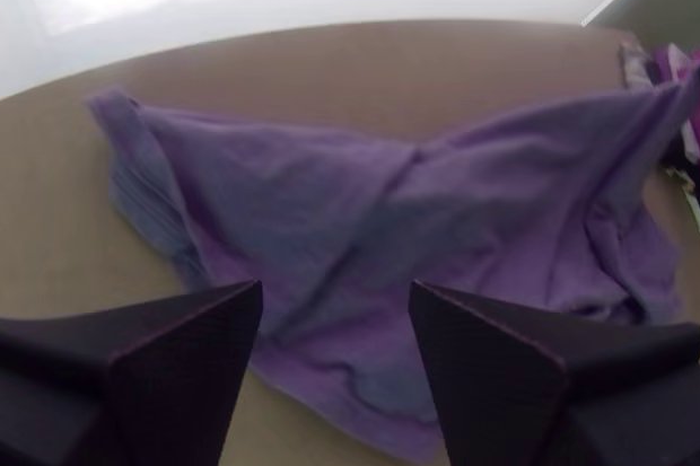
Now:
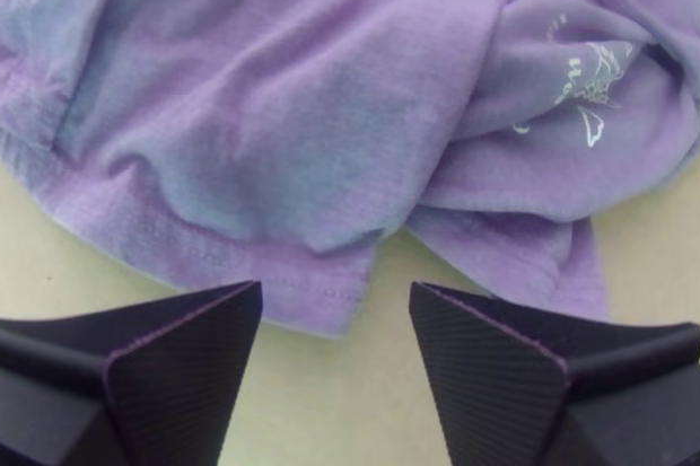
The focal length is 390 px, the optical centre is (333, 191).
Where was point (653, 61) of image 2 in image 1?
[626, 309]
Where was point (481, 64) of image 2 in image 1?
hidden
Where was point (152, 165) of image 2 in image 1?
[354, 368]
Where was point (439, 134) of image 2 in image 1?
hidden
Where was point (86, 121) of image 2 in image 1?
[299, 325]
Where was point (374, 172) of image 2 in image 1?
hidden
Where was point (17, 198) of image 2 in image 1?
hidden
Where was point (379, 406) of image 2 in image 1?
out of view
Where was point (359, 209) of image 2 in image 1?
hidden
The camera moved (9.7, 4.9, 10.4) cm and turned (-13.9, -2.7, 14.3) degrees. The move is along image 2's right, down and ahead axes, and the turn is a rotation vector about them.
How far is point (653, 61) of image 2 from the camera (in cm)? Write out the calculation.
Match in image 1: (626, 309)
Lens distortion: too large to triangulate
Depth by eye ≈ 17.2 cm
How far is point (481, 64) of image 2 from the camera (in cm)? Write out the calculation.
Match in image 1: hidden, so can't triangulate
Depth by eye ≈ 11.2 cm
